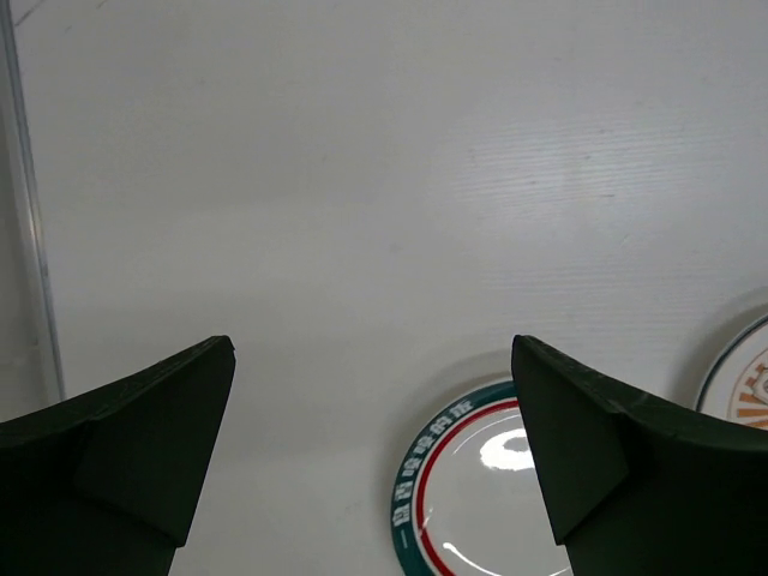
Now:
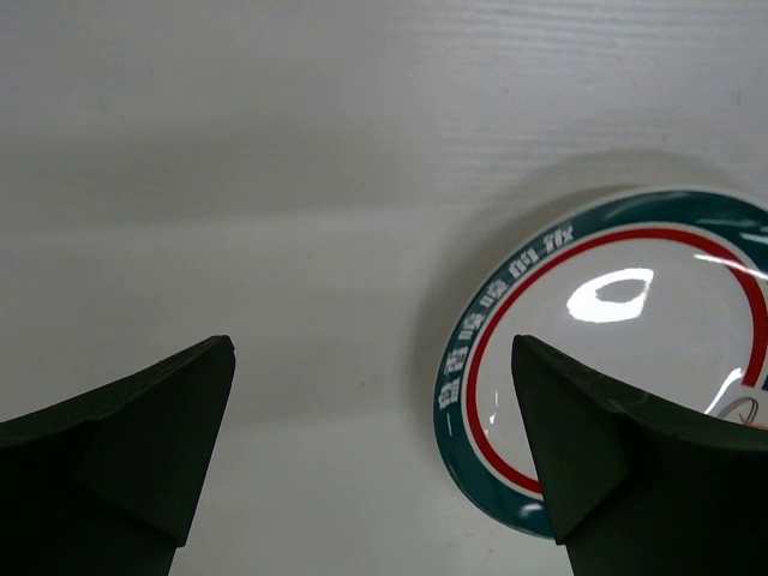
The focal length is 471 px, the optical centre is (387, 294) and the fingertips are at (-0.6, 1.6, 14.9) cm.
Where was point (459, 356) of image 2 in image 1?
[406, 487]
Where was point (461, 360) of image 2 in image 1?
[408, 490]
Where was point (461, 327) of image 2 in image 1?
[404, 467]
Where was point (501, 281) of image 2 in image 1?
[427, 436]
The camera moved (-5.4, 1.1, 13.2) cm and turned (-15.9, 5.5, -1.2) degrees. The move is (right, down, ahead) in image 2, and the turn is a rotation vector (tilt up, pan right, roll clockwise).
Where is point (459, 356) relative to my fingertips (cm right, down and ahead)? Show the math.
Match in image 1: (406, 487)
Lens distortion: small
Without the rotation = (406, 487) rotated by (15.9, -5.5, 1.2) degrees = (358, 347)
Disparity in x = 358 − 459 = -101 px
Pixels from centre = 358 − 387 = -29 px
Depth = (focal length × move right − pixels from centre × move ahead) / disparity = (471 × (-5.4) − (-29) × 13.2) / (-101) = (-2543.4 − (-382.8)) / (-101) = -2160.6 / (-101) = 21.4 cm
Right of the camera = (x − centre x) × depth / focal length = (459 − 387) × 21.4 / 471 = 3.3 cm
Down from the camera = (y − centre y) × depth / focal length = (356 − 294) × 21.4 / 471 = 2.8 cm
Offset = (right, down, depth) − fingertips = (3.3, 2.8, 21.4) − (-0.6, 1.6, 14.9) = (3.9, 1.2, 6.5) cm
Is that point where the fingertips would close? no
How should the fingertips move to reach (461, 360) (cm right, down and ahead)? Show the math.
Match in image 1: (408, 490)
Lens distortion: small
Without the rotation = (408, 490) rotated by (15.9, -5.5, 1.2) degrees = (360, 349)
Disparity in x = 360 − 461 = -101 px
Pixels from centre = 360 − 387 = -27 px
Depth = (focal length × move right − pixels from centre × move ahead) / disparity = (471 × (-5.4) − (-27) × 13.2) / (-101) = (-2543.4 − (-356.4)) / (-101) = -2187 / (-101) = 21.7 cm
Right of the camera = (x − centre x) × depth / focal length = (461 − 387) × 21.7 / 471 = 3.4 cm
Down from the camera = (y − centre y) × depth / focal length = (360 − 294) × 21.7 / 471 = 3.0 cm
Offset = (right, down, depth) − fingertips = (3.4, 3.0, 21.7) − (-0.6, 1.6, 14.9) = (4.0, 1.4, 6.8) cm
Is that point where the fingertips would close? no
